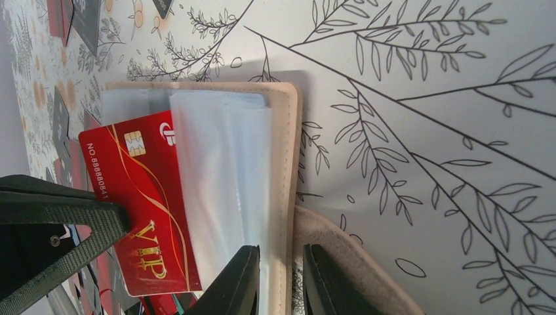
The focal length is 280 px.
how far left or right do the fingers have to go to be in line with the black VIP card near 87,19
Roughly is fine. Say it as you would aloud. -> Fifteen centimetres to the left
how far left or right do the fingers have to go to be in line with the red card near 128,147
Roughly is fine. Say it as you would aloud. -> Seven centimetres to the left
In the end effector frame, what up/down move lines me up with the red card near 128,147? Roughly is fine. Say it as you would aloud. -> Two centimetres up
